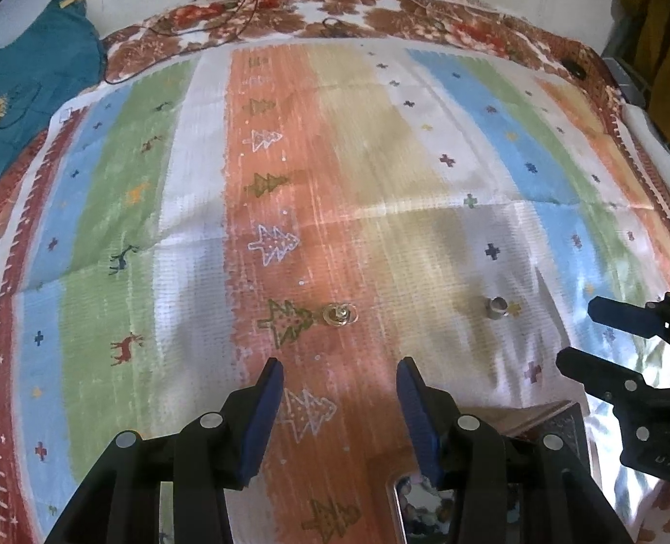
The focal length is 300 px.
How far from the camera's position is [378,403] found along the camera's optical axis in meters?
0.19

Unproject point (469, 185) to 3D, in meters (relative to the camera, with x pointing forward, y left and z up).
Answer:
(0.282, -0.140, 0.093)

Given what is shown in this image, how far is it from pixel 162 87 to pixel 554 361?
618 millimetres

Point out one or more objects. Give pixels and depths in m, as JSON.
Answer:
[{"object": "striped woven cloth", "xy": [188, 177], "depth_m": 0.266}]

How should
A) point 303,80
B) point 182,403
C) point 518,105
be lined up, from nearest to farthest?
point 182,403, point 303,80, point 518,105

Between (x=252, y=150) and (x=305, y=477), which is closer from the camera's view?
(x=305, y=477)

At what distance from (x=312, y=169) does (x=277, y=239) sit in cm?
8.5

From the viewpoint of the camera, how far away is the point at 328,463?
6.71 inches

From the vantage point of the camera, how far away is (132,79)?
1.229ft

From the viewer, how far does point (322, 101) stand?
330 mm

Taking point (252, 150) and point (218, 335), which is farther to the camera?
point (252, 150)

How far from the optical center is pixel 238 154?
28.3cm

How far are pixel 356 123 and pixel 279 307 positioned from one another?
22.9 cm

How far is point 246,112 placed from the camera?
31.4 cm

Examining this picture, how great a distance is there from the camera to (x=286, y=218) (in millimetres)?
253

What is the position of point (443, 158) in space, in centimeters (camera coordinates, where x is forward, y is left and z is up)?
(29.6, -11.8, 12.6)

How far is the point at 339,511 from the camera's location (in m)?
0.15

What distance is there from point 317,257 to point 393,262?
0.06 m
